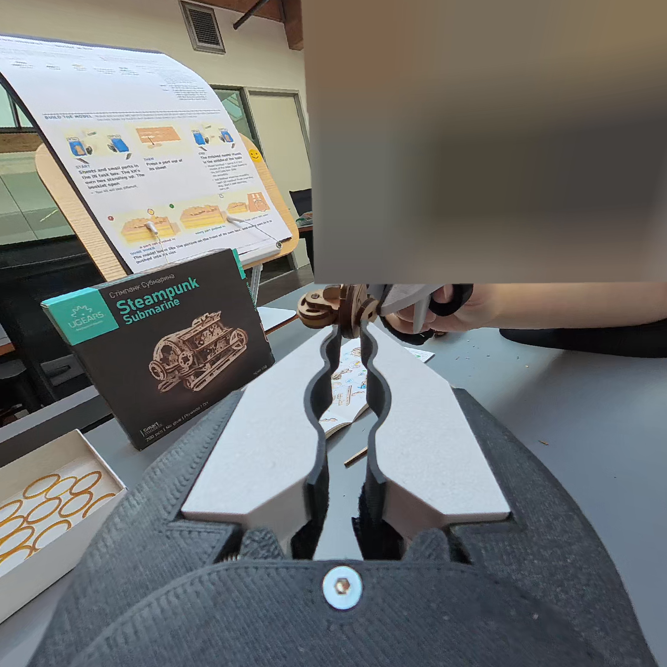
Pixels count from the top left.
The real-world distance between the kit box seen at column 163, row 346 and the grey table seen at column 578, row 453 is approximately 402 mm.
Comparing the kit box seen at column 163, row 346 and the small brown wooden assembly seen at column 334, row 309, the smaller distance from the camera belongs to the small brown wooden assembly.
Along the camera's viewing axis, the stand seen at column 284, row 247 is 647 mm out.
From where the picture was taken, the thin stick seen at column 355, row 457 is about 278 mm away.
